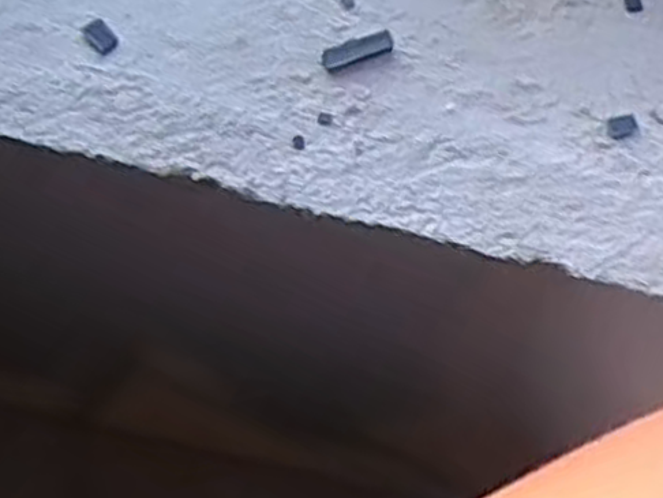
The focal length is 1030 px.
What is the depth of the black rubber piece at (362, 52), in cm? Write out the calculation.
Endpoints: (321, 65), (393, 39)
Actual span: about 3.3 cm
Apparent span = sqrt((393 - 321)^2 + (65 - 39)^2) = 77 px
Depth = focal length * actual span / apparent span = 1030 * 3.3 / 77 = 44.1 cm
